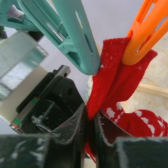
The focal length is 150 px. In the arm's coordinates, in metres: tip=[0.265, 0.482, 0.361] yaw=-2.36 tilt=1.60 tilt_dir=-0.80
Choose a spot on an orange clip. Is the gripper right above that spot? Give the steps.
Orange clip: at (152, 31)
Where the gripper would land: (90, 105)
Error right in the image ≈ 0.076 m
Error up in the image ≈ 0.012 m
Image right, in the arm's axes = (cos(yaw), sin(yaw)) = (cos(-2.36), sin(-2.36)) = (-0.710, -0.704)
Image up, in the arm's axes = (-sin(yaw), cos(yaw)) = (0.704, -0.710)
Move = error right × image right + error up × image up = 0.076 × (-0.710, -0.704) + 0.012 × (0.704, -0.710) = (-0.046, -0.062) m
New position = tip + move = (0.265, 0.482) + (-0.046, -0.062) = (0.219, 0.420) m
Distance to move = √((-0.046)² + (-0.062)²) = 0.077 m
Lined up (within 0.02 m)? 0.077 ≥ 0.02, so no
